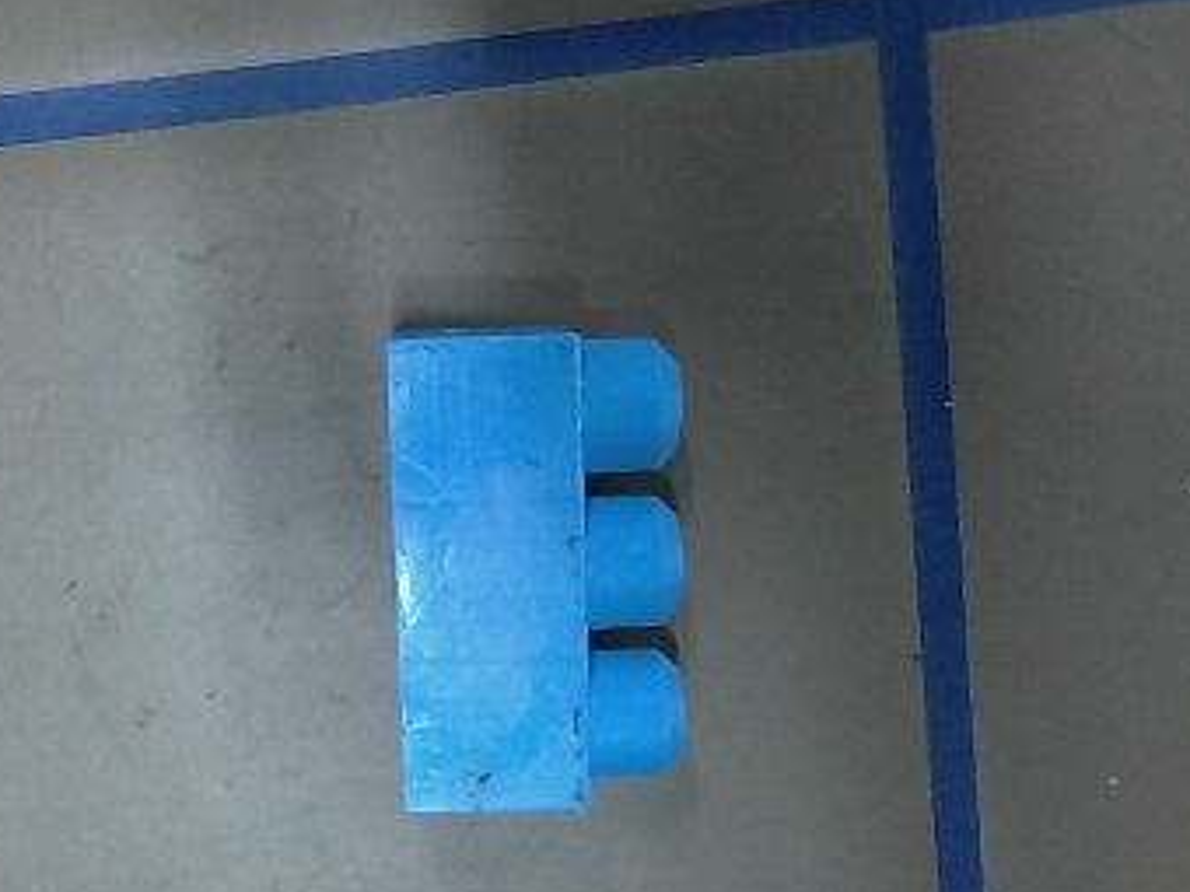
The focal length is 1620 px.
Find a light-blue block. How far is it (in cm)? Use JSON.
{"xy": [516, 564], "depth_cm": 31.5}
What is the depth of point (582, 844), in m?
0.359
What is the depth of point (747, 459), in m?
0.344
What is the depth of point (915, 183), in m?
0.334
